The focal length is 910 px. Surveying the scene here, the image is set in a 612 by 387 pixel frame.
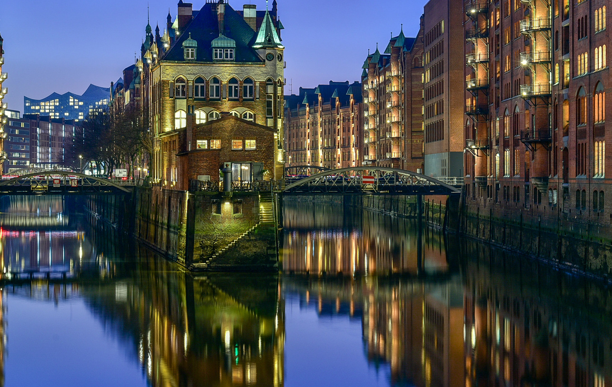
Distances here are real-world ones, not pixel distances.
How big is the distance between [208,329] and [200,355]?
476cm

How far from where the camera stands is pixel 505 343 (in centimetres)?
3773

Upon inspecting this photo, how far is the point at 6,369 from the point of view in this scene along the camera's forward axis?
33.9 meters

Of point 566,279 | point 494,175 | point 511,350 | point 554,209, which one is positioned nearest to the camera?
point 511,350

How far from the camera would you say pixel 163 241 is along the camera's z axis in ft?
229

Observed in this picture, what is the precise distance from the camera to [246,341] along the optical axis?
38524 mm

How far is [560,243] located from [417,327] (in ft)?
68.6

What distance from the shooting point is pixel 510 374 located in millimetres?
32657

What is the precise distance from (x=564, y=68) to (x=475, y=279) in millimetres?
16441

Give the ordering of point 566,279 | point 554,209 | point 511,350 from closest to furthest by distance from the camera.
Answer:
point 511,350, point 566,279, point 554,209

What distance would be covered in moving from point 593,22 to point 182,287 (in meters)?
29.0

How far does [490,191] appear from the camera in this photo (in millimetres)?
77971

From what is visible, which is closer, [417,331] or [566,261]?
[417,331]

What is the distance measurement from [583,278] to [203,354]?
84.3ft

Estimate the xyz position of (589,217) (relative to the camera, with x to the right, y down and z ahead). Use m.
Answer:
(16.87, 1.43, 54.73)

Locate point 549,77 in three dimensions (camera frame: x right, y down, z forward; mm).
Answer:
(17425, -8350, 65718)

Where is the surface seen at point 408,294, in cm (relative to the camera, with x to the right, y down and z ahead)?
(572, 566, 5125)

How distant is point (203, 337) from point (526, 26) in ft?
128

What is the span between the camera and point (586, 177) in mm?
56411

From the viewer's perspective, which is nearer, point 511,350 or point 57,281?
point 511,350

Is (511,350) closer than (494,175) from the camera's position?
Yes

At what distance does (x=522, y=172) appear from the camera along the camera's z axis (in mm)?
69390

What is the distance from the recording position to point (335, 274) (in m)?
59.1
